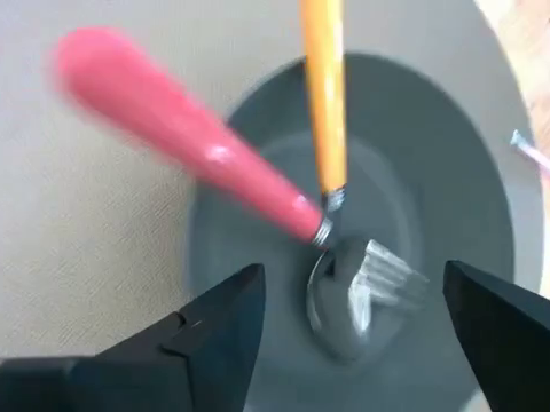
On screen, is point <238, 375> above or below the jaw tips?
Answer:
Point <238, 375> appears below the jaw tips in the photo.
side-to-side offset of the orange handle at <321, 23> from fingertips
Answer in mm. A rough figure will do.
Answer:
Maybe 9 mm left.
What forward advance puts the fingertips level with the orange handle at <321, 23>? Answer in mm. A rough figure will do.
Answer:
37 mm from the fingertips.
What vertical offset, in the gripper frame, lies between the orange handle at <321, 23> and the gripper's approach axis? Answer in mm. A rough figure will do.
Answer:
Moving 71 mm up aligns it.
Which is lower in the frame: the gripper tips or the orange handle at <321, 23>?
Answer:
In the frame, the gripper tips appear lower than the orange handle at <321, 23>.
